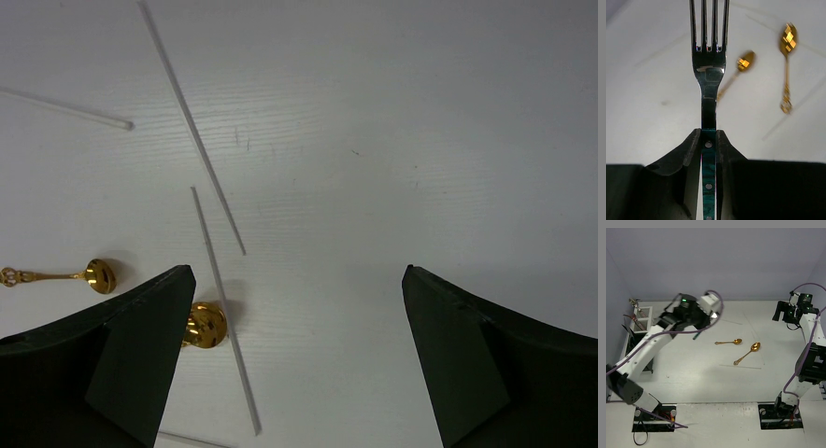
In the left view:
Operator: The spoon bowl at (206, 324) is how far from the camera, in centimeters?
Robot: 30.7
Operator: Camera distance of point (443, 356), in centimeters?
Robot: 10.7
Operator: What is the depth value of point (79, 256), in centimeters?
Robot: 35.7
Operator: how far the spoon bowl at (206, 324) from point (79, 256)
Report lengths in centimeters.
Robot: 15.4
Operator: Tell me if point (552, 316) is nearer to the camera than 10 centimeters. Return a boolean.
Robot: False
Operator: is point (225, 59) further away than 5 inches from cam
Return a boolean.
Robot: True
